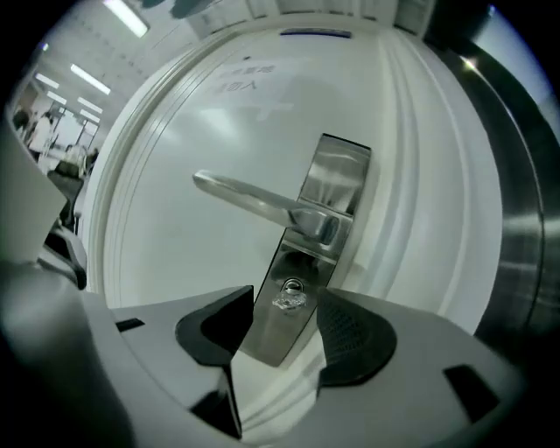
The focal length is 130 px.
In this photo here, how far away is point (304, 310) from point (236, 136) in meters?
0.272

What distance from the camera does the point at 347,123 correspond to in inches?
6.18

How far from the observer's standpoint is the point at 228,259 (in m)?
0.170

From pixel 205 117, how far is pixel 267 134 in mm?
173

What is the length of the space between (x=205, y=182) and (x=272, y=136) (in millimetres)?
132

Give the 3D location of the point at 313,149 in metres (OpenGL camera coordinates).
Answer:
(0.045, 0.101, -0.164)

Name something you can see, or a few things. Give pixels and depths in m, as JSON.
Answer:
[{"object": "lever handle", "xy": [263, 204], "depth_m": 0.095}, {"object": "small silvery key", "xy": [289, 297], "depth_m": 0.142}, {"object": "steel lock plate", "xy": [308, 255], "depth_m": 0.144}]

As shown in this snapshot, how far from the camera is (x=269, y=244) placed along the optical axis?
6.36 inches

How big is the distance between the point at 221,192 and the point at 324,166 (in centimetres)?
12.3

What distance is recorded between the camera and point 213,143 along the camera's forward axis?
20.1cm

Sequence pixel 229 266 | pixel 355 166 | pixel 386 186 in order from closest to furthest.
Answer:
pixel 386 186 → pixel 355 166 → pixel 229 266

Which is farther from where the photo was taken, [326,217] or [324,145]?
[324,145]

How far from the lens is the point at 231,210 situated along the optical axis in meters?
0.177

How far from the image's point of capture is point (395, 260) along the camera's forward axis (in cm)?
10.3

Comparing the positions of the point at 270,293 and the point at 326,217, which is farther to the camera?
the point at 270,293

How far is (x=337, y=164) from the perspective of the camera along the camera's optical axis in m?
0.149

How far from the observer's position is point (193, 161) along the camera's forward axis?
205 mm

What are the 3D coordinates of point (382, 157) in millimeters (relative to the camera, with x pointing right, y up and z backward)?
(134, 86, -137)
